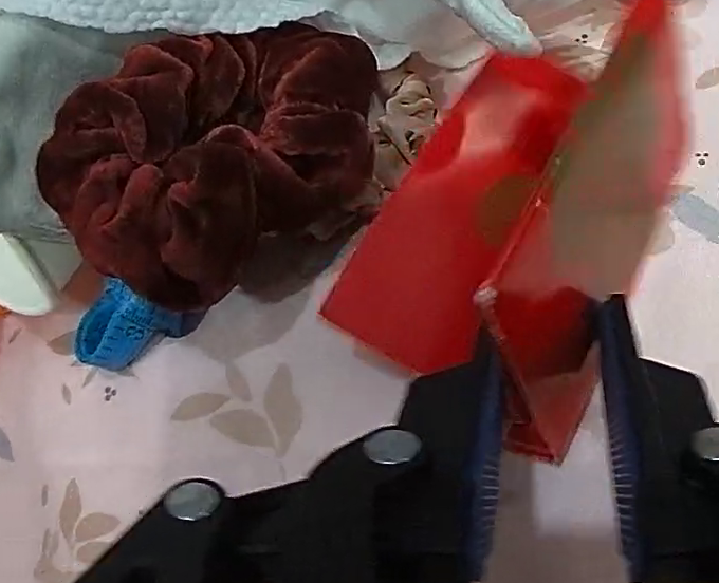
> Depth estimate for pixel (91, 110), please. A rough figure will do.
around 5 inches
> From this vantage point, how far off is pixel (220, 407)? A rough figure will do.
around 6 inches
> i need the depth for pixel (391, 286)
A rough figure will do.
around 5 inches
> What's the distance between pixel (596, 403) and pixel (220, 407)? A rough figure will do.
around 3 inches
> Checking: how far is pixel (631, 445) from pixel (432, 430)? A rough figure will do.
around 1 inch
